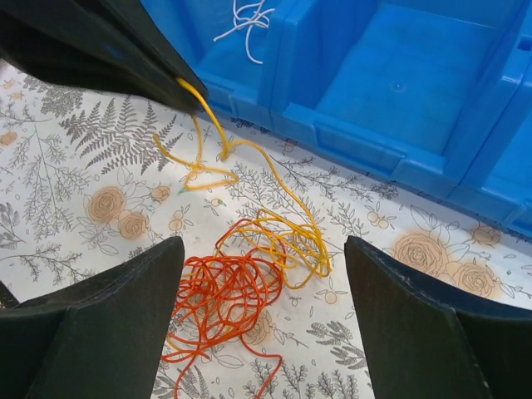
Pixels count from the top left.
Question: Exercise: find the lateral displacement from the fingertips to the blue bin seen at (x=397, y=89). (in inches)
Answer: Right by 5.2in.

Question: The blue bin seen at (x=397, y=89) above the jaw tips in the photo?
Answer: Yes.

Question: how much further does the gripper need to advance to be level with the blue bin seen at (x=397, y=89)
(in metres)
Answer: Approx. 0.214m.

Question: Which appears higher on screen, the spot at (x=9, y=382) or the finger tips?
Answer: The finger tips.

